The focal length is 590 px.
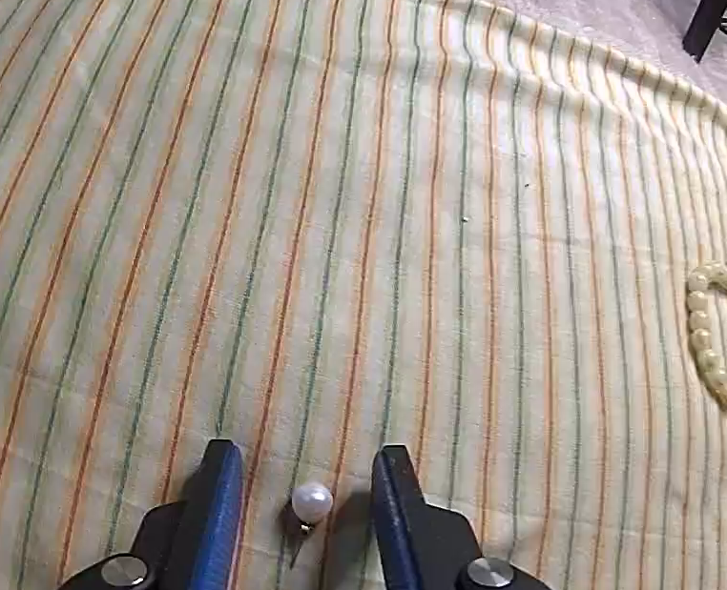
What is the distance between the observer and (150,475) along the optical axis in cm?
11.3

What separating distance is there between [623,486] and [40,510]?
149 mm

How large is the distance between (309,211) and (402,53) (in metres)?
0.072

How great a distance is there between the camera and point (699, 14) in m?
0.272

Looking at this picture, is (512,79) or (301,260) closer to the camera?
(301,260)

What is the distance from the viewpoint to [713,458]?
0.538 feet

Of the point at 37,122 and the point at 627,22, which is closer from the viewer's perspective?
the point at 37,122

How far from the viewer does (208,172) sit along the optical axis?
0.144 metres

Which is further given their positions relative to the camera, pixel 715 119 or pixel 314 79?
pixel 715 119

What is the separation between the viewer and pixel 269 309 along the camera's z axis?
0.136 metres

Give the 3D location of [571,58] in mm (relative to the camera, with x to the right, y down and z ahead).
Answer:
(86, -95, 215)

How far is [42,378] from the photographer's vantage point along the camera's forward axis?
11.2 cm

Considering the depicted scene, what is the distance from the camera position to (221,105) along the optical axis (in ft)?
0.499

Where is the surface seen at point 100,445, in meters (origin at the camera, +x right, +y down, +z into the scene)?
(-0.055, 0.032, 0.112)

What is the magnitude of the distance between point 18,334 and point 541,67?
0.196 meters

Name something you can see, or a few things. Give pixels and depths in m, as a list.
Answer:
- striped cloth [11, 244]: 0.119 m
- pearl earring [311, 504]: 0.119 m

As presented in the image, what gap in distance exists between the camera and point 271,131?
0.154m

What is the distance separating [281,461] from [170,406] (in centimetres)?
2.7
